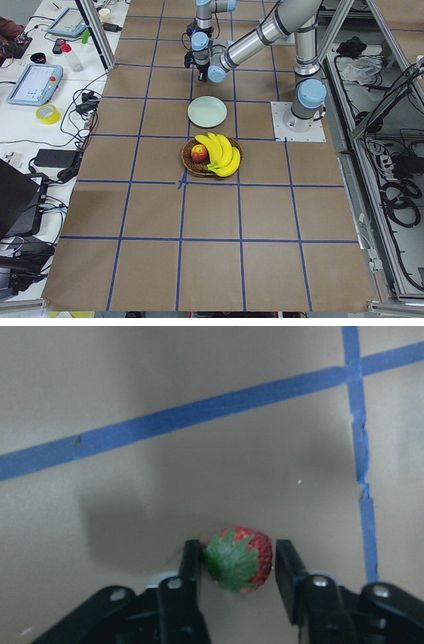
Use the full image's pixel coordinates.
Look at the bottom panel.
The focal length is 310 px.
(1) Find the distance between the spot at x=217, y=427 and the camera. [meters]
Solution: 0.144
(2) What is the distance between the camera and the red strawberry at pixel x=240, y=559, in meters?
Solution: 0.143
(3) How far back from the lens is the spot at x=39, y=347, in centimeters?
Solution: 11.6
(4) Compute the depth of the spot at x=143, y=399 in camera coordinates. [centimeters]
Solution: 13.1
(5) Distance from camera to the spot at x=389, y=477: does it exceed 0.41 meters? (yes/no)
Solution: No
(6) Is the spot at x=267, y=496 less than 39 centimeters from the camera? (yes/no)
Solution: Yes
